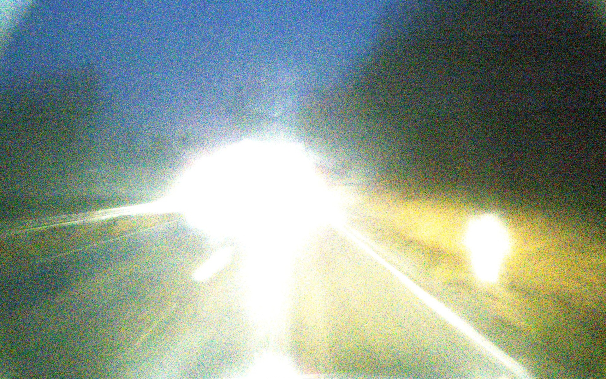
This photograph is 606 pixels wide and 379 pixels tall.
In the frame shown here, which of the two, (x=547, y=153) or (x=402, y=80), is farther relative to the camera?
(x=402, y=80)

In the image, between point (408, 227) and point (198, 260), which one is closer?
point (198, 260)

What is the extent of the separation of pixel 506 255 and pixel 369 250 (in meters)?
3.76

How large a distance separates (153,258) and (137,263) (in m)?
0.45

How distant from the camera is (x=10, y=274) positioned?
9229 mm

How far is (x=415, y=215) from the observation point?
57.3 feet

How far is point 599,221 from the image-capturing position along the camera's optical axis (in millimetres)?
8063

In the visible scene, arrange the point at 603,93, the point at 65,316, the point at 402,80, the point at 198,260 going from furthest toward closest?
the point at 402,80 → the point at 603,93 → the point at 198,260 → the point at 65,316

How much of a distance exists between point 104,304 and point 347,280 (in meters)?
3.69

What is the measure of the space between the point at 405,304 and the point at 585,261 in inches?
100

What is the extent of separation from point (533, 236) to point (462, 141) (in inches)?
477

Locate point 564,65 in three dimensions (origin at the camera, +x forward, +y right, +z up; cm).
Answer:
(1853, 934, 419)

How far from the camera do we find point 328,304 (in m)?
6.75

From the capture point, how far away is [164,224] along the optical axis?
21047mm

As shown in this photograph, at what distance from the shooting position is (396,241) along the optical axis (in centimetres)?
1242

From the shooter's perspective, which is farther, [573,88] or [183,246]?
[573,88]

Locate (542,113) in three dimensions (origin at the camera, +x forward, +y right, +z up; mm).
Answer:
(16312, 7503, 2217)

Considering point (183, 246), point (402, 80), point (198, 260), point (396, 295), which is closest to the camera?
point (396, 295)

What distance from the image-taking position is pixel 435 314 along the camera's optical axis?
6.47m

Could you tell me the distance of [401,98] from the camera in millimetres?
34751

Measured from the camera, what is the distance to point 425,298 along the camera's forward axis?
7.23m

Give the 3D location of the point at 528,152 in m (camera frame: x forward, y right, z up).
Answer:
(15.52, 6.72, 1.00)

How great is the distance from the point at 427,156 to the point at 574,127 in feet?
48.4
